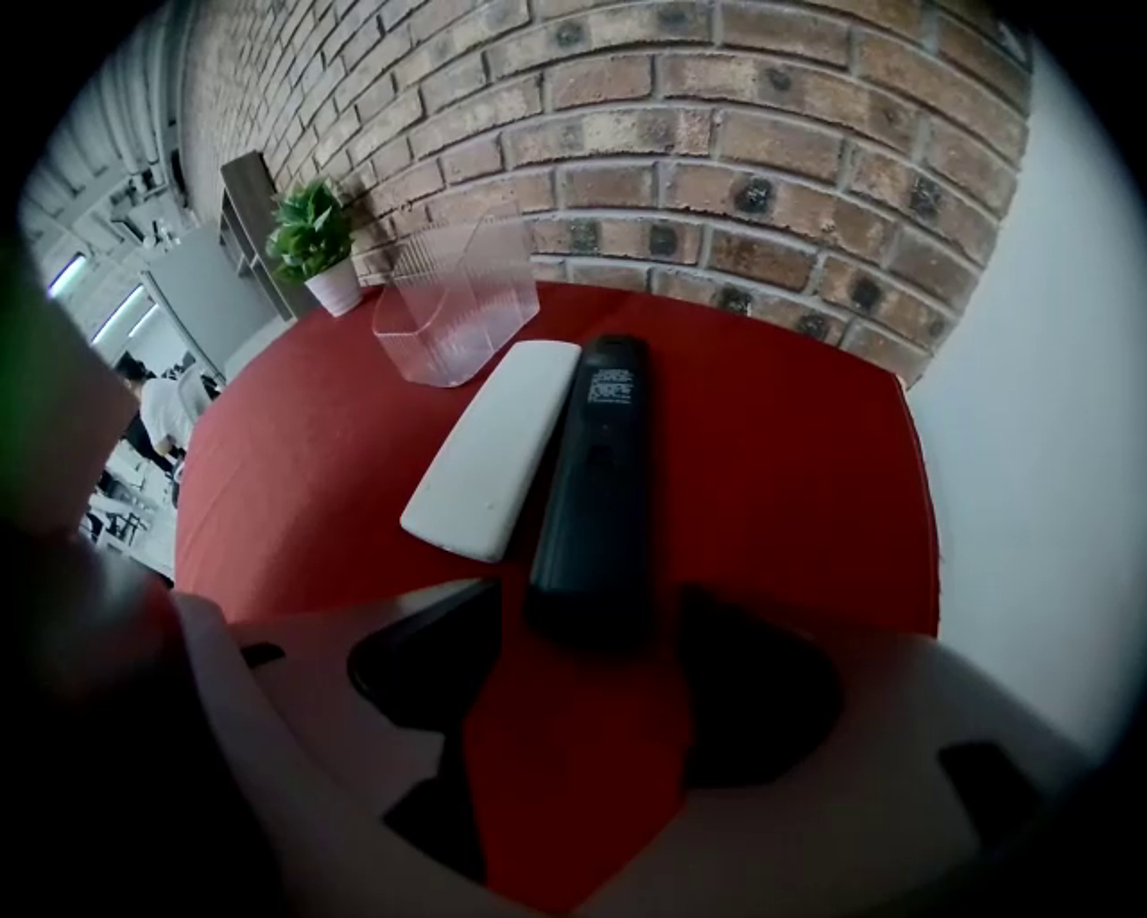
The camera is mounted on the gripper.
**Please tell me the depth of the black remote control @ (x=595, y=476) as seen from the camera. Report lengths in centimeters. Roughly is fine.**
13

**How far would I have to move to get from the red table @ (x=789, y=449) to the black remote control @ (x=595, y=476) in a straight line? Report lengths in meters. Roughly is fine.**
0.13

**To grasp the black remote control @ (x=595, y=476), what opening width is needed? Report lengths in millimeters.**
47

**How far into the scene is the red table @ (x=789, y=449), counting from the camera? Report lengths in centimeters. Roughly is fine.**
15

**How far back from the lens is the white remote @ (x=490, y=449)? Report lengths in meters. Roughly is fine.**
0.15

